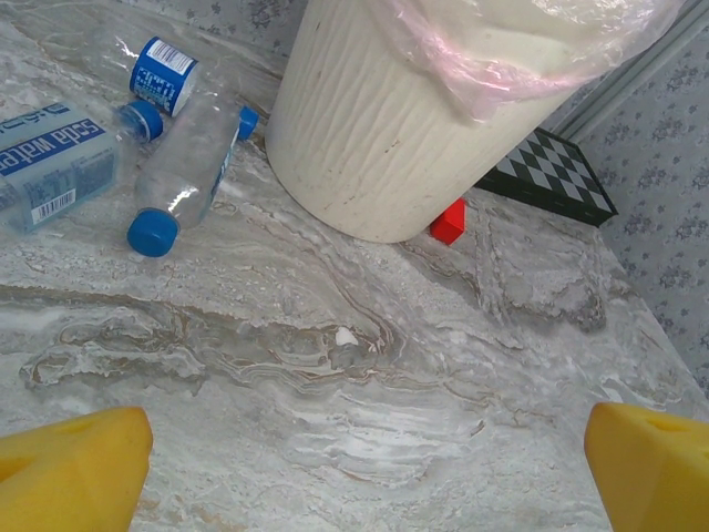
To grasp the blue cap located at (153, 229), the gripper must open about 3.0 centimeters.
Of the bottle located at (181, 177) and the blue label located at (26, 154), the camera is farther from the bottle.
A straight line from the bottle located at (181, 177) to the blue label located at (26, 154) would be 9.3 centimeters long.
